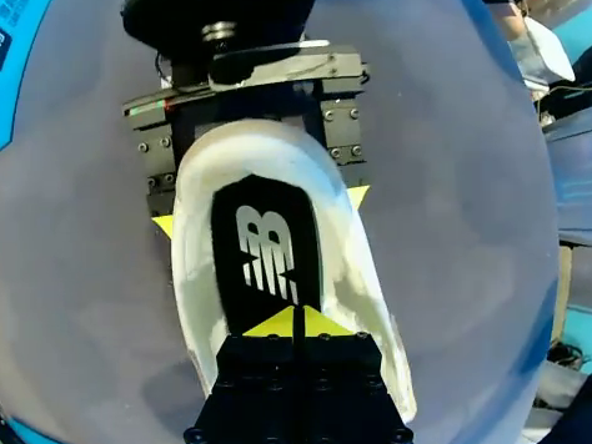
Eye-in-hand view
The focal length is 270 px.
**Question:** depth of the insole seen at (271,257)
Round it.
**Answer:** The insole seen at (271,257) lies at roughly 15 cm from the camera.

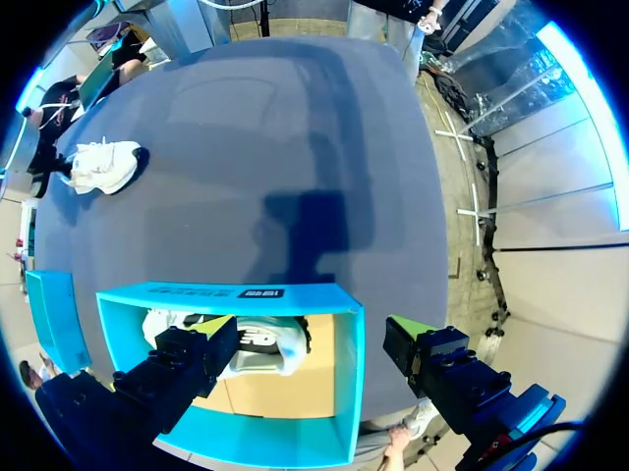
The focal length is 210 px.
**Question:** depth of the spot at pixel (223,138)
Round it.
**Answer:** The spot at pixel (223,138) lies at roughly 34 cm from the camera.

